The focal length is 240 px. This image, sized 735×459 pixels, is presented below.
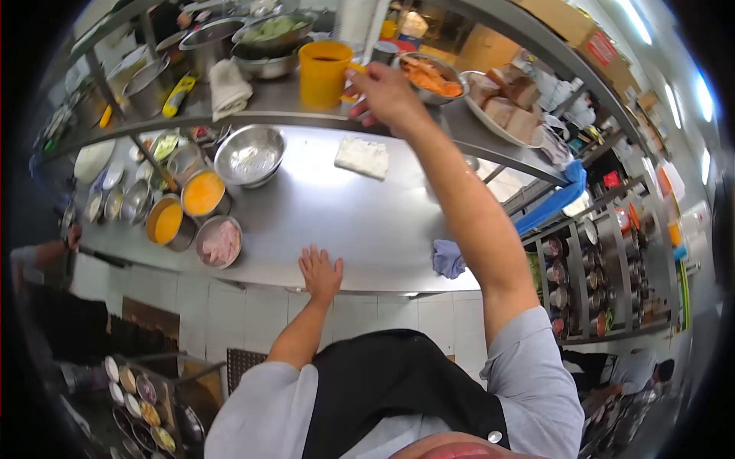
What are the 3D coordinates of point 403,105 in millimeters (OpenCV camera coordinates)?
(41, -160, 267)

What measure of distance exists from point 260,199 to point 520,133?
817mm

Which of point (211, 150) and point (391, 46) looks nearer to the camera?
point (391, 46)

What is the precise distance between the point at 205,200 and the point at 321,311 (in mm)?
503

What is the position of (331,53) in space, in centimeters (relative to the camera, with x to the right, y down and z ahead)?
(-5.9, -26.7, 27.7)

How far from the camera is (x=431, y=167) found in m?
0.301

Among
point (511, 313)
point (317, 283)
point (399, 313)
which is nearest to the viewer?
point (511, 313)

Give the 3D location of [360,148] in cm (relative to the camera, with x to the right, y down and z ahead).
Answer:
(-4.3, -34.0, 92.5)

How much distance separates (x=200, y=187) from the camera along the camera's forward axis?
62.7 cm

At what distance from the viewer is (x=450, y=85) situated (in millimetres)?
404

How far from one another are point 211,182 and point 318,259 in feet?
1.468

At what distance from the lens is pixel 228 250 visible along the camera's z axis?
649mm

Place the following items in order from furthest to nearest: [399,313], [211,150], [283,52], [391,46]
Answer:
[399,313]
[211,150]
[391,46]
[283,52]

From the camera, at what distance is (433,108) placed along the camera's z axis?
443mm

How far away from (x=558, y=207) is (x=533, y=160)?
201 millimetres

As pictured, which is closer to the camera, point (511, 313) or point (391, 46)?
point (511, 313)

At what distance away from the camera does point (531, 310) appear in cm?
23.4

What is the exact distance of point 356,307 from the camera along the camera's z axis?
1.546 meters

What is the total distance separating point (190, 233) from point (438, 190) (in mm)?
829

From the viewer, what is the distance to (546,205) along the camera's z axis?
0.589m

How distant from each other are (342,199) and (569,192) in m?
0.795

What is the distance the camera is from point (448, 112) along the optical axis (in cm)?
44.9
